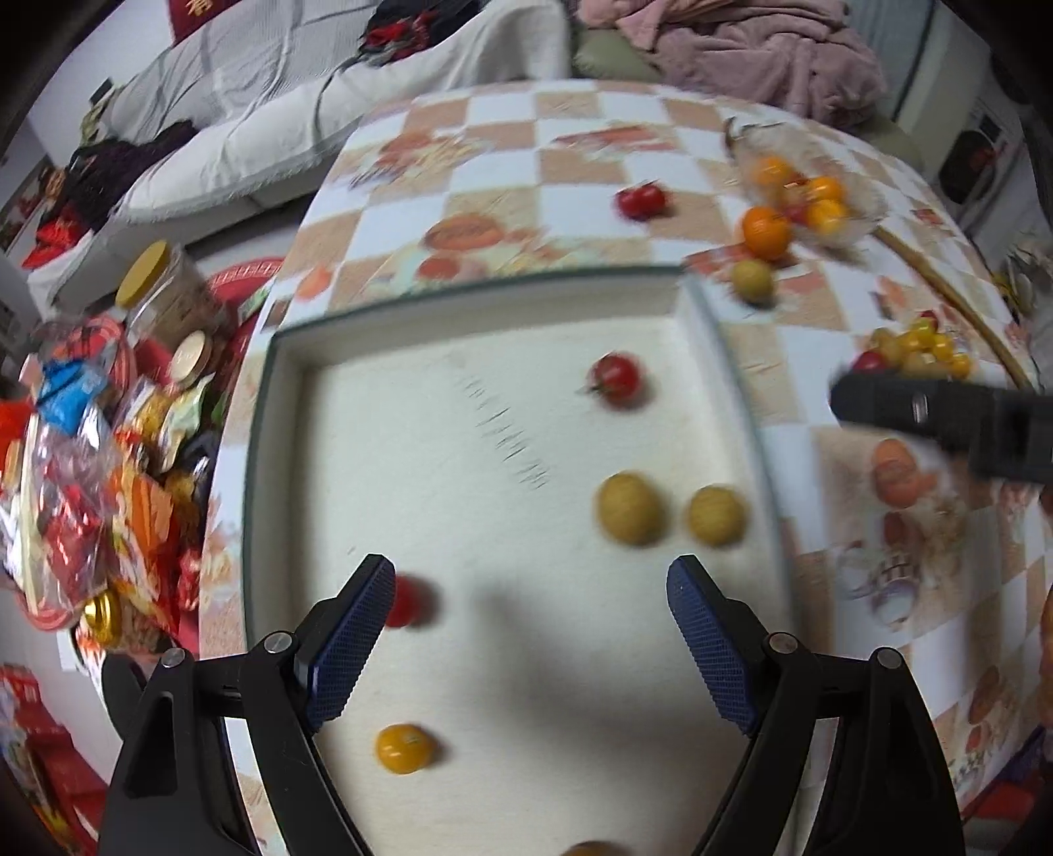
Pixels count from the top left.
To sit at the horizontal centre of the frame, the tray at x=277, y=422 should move right.
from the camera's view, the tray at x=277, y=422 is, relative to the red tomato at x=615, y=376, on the left.
